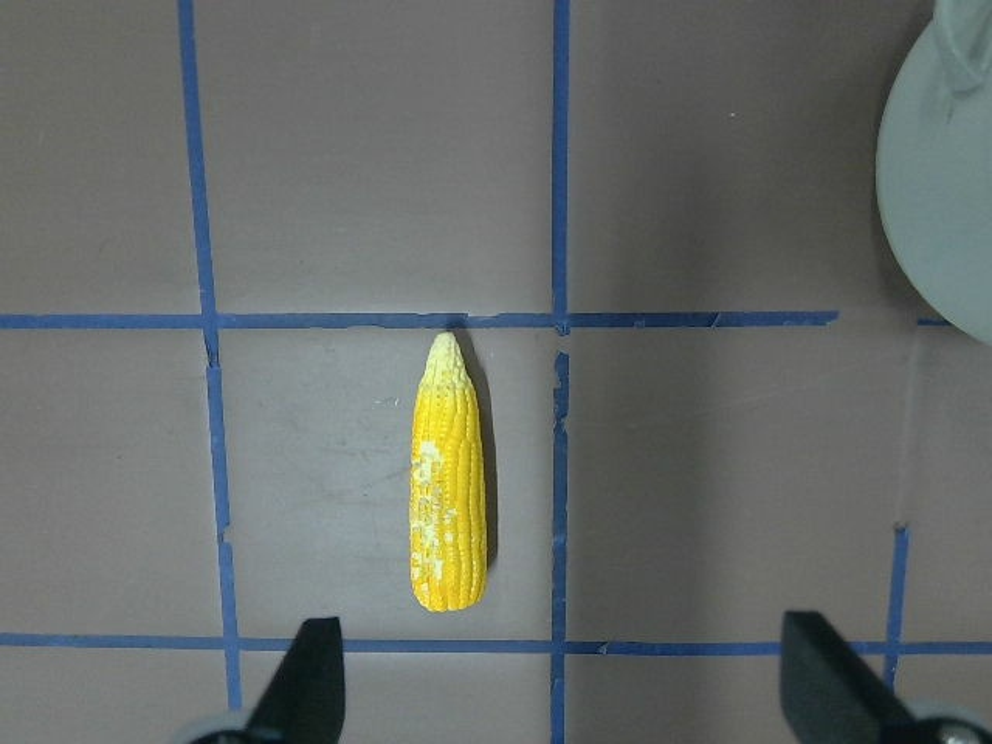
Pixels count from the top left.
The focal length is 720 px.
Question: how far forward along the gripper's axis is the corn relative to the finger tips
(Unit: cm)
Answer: 29.4 centimeters along the approach axis.

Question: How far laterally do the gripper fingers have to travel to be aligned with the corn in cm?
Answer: I'd say 4.9 centimeters left.

